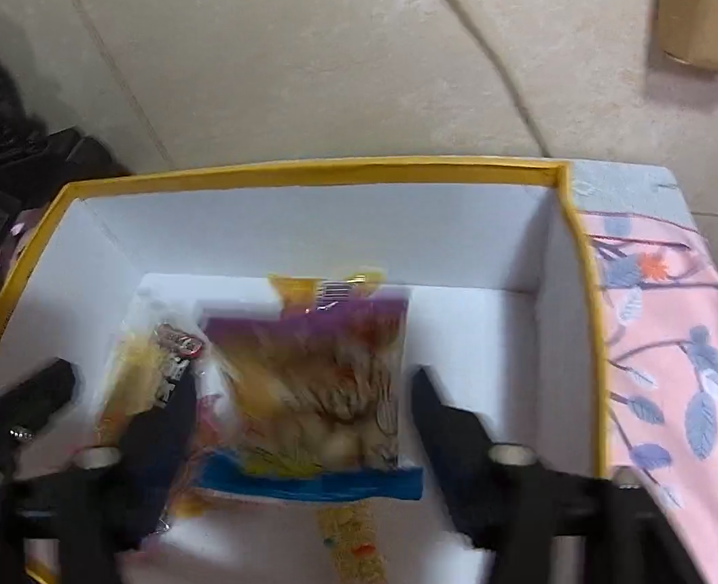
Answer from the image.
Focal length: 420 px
**Question:** If I drew a straight line from the spot at pixel 587,264 to the spot at pixel 503,132, how long would it be?
[A] 37.0 cm
[B] 23.4 cm
[C] 14.8 cm
[D] 58.3 cm
**Answer:** B

**Question:** Along the viewing direction, how far away is the spot at pixel 580,448?
[A] 3.2 cm
[B] 13.3 cm
[C] 6.5 cm
[D] 1.6 cm
**Answer:** B

**Question:** Could you estimate how far the spot at pixel 43,189 is from the camera?
[A] 8.9 cm
[B] 21.5 cm
[C] 13.8 cm
[D] 33.5 cm
**Answer:** D

